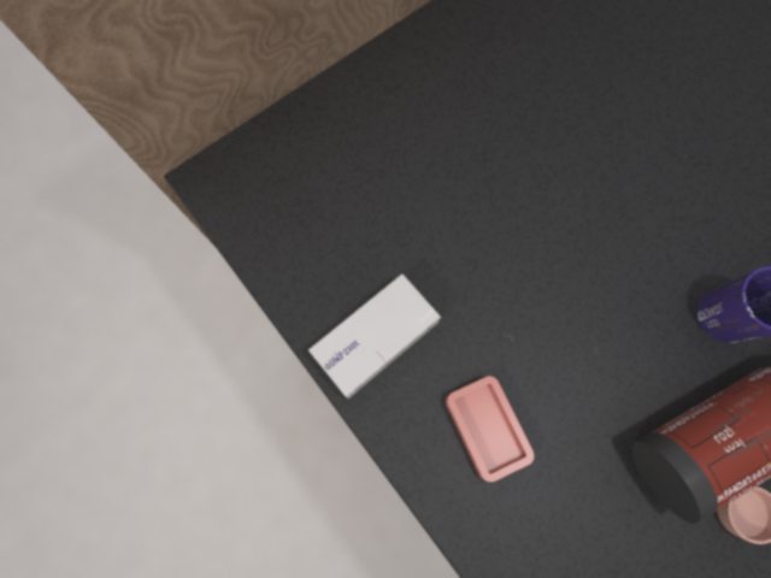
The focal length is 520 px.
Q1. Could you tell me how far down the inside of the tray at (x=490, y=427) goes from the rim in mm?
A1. 10

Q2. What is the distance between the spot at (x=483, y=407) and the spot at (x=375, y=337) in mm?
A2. 107

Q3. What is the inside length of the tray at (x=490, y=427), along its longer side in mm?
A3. 63

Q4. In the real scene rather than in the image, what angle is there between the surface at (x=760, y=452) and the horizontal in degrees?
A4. 10

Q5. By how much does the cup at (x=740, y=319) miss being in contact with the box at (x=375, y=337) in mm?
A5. 226

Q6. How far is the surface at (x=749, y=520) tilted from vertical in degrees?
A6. 90

